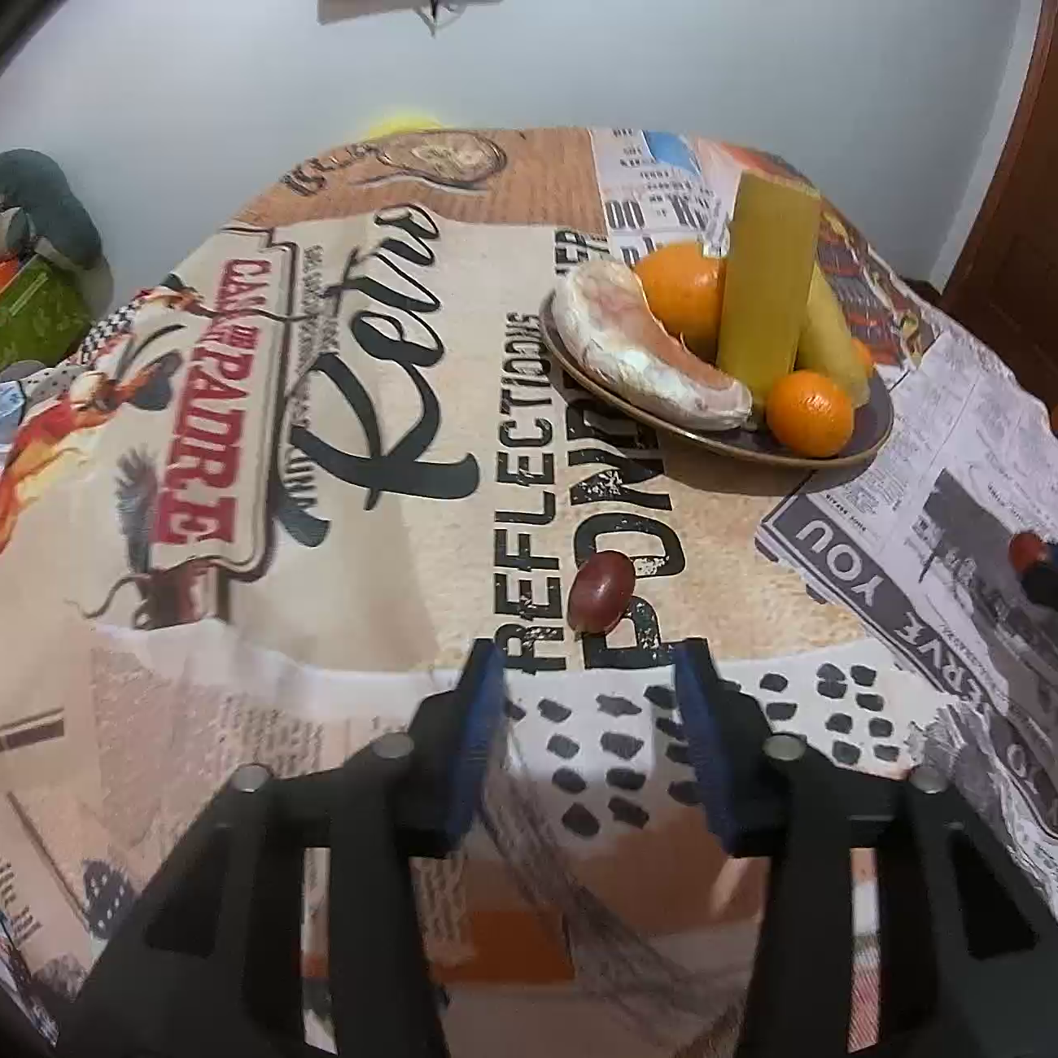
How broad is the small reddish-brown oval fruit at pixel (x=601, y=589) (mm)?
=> I'd put it at 19mm.
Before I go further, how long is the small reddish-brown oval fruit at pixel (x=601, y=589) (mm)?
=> Around 28mm, longest side.
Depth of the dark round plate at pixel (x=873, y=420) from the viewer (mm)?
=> It's about 219mm away.
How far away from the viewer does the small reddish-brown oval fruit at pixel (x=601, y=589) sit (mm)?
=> Its depth is about 157mm.
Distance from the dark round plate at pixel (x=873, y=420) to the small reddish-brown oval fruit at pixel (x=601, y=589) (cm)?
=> I get 17cm.
